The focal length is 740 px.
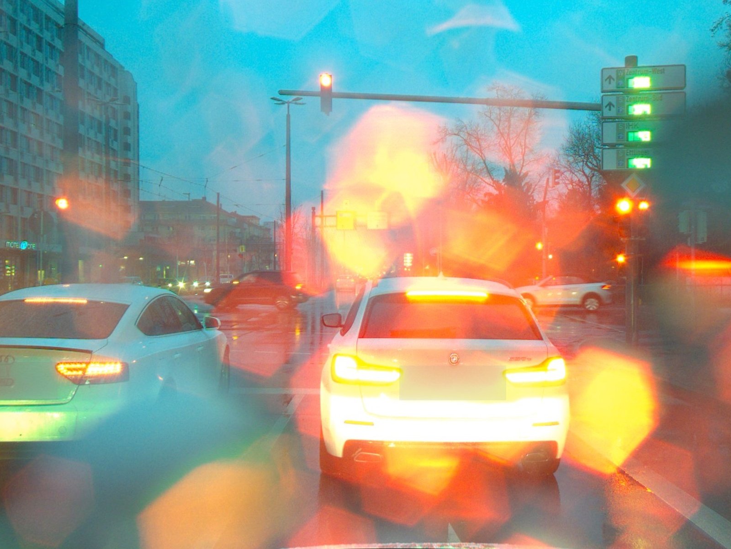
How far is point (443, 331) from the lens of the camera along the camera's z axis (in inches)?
192

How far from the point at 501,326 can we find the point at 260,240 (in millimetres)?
44973

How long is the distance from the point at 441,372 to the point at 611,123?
12902 millimetres

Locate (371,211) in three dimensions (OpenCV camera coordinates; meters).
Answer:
(0.55, -5.64, 69.13)

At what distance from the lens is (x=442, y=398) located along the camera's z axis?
4823 millimetres

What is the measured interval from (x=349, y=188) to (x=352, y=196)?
819mm

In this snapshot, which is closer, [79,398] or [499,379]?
[499,379]

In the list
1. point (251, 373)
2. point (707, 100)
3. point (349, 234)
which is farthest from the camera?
point (349, 234)

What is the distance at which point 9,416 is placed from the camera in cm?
501

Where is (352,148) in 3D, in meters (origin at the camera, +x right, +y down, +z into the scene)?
(-1.18, -11.18, 68.68)

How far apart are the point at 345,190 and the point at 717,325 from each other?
55225 mm

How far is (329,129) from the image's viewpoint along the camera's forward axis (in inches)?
2693

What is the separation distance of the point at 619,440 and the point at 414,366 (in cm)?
143

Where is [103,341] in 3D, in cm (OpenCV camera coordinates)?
(-187, 46, 538)

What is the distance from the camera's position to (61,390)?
510 centimetres

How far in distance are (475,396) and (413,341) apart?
0.53m

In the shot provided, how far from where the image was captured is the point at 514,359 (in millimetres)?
4830

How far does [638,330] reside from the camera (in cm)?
462

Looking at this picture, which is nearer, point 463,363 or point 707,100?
point 463,363

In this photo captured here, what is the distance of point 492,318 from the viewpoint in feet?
15.9

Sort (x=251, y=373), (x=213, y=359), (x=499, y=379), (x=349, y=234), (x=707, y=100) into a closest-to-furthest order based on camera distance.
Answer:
(x=499, y=379), (x=213, y=359), (x=251, y=373), (x=707, y=100), (x=349, y=234)

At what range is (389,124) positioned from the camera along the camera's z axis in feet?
224

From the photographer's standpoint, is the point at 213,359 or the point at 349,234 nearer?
the point at 213,359
